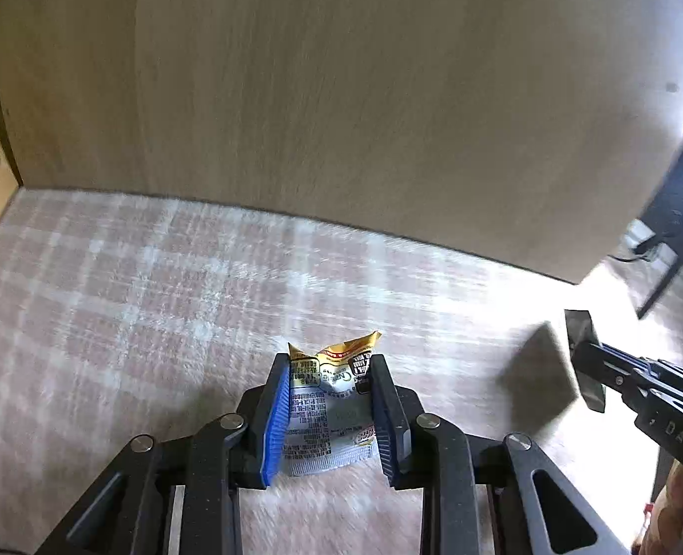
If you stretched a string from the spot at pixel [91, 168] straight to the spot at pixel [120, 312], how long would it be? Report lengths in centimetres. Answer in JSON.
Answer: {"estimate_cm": 13.8}
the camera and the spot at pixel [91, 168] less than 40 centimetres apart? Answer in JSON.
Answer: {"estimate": true}
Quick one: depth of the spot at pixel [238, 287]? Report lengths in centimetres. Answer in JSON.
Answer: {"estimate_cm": 16.6}
